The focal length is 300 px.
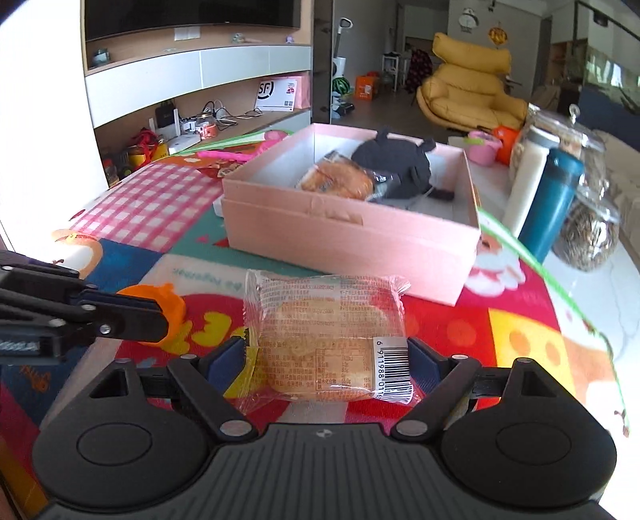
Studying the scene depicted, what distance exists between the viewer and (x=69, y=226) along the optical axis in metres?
0.295

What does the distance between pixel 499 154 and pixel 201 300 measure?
0.984 meters

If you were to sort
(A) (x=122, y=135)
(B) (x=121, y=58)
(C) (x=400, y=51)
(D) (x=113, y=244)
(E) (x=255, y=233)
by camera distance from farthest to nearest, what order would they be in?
1. (C) (x=400, y=51)
2. (A) (x=122, y=135)
3. (B) (x=121, y=58)
4. (D) (x=113, y=244)
5. (E) (x=255, y=233)

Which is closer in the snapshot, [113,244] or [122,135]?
[113,244]

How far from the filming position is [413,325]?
0.661ft

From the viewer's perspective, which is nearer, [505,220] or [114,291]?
[114,291]

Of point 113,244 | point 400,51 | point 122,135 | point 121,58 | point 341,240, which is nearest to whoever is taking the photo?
point 341,240

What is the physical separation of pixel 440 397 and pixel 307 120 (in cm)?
232.0

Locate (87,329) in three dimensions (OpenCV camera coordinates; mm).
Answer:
(-111, 28, 106)

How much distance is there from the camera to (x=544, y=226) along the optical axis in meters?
0.374

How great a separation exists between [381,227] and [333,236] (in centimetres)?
3.6

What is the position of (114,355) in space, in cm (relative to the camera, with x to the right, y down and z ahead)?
(-15.1, 6.2, 17.1)

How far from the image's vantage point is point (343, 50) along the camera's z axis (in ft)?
9.309

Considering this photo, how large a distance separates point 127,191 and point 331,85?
96.58 inches

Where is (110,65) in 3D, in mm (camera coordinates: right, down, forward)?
(-728, -703, 638)

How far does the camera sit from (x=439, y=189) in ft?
1.093

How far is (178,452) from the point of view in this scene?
0.044 metres

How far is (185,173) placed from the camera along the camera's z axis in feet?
1.304

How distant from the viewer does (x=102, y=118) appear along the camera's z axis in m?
0.721

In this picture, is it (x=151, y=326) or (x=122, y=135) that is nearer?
(x=151, y=326)

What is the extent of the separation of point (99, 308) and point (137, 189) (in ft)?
1.035

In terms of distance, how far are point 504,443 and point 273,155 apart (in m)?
0.299

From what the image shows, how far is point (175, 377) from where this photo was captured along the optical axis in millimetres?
74
